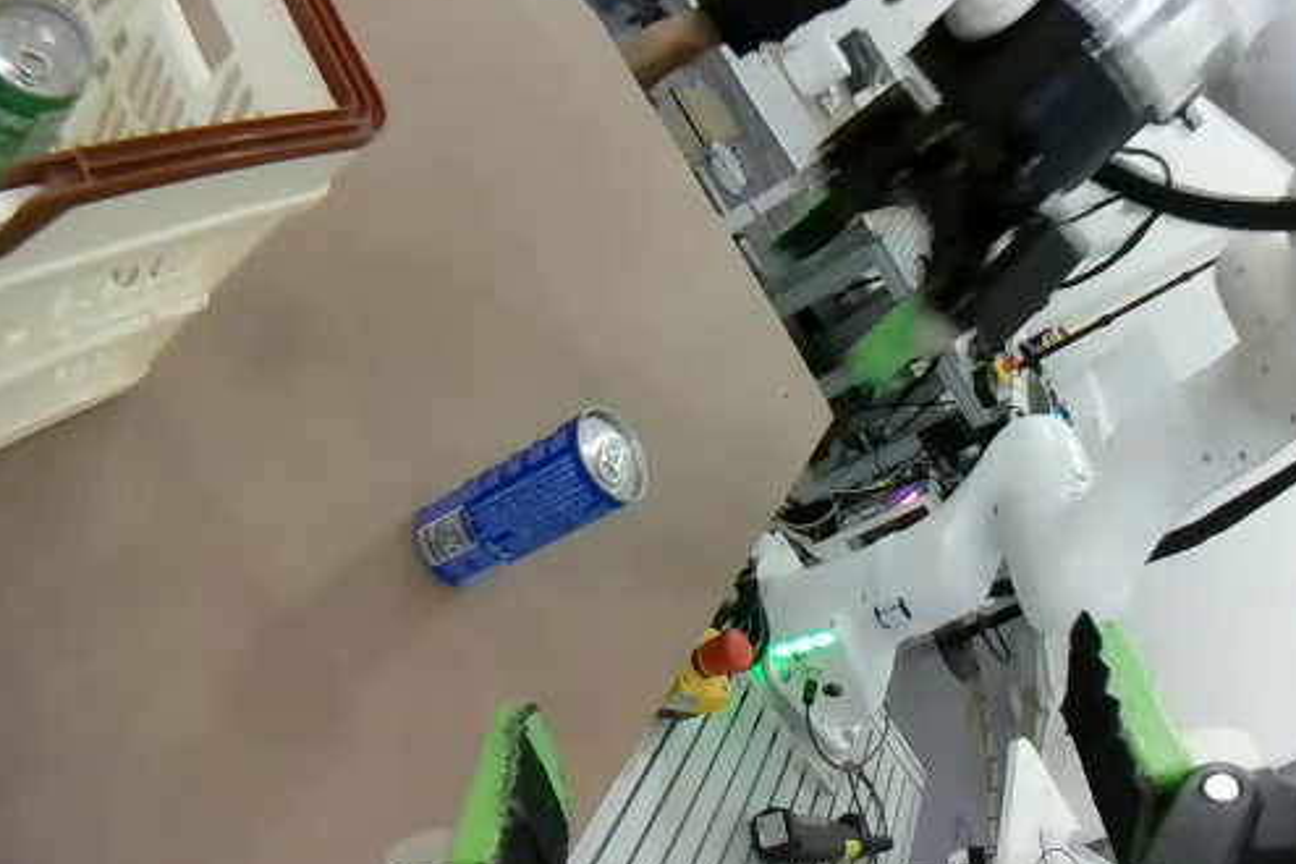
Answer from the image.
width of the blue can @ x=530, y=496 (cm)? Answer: 4.9 centimetres
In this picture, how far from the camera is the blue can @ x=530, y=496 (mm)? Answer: 471 millimetres
